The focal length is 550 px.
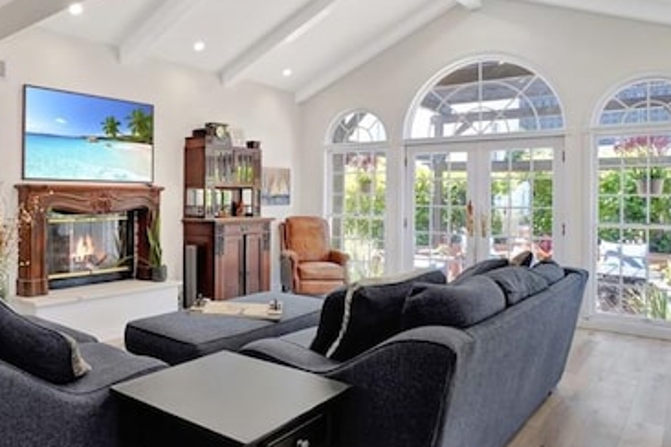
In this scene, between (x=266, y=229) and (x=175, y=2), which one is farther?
(x=266, y=229)

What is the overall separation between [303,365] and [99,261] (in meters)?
3.68

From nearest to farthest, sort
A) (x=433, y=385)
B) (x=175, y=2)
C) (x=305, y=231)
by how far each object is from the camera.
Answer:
(x=433, y=385)
(x=175, y=2)
(x=305, y=231)

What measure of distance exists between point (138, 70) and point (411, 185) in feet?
12.0

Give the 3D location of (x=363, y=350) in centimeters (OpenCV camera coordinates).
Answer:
(10, 54, 247)

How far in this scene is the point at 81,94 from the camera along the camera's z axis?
5000 millimetres

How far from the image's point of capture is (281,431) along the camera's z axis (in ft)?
5.81

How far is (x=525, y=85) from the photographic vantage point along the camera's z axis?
21.5 feet

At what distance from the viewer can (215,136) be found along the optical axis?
6.12 meters

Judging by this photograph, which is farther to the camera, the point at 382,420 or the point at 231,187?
the point at 231,187

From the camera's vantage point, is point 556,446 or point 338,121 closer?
point 556,446

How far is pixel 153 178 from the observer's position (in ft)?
18.9

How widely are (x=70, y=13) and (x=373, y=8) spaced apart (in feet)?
11.0

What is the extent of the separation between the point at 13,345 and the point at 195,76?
4.94 metres

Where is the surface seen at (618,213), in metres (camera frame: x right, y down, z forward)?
(2.79, -0.13, 6.20)

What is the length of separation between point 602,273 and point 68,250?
542 centimetres

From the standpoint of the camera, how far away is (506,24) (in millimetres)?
6509

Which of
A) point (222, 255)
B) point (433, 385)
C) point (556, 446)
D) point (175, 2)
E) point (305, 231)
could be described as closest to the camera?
point (433, 385)

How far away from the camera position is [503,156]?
22.0 feet

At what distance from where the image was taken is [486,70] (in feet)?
22.1

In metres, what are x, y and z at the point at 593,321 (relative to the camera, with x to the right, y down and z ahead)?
(2.56, 0.98, 6.28)

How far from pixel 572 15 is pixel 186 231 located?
15.7 ft

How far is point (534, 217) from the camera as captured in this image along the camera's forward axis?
6549mm
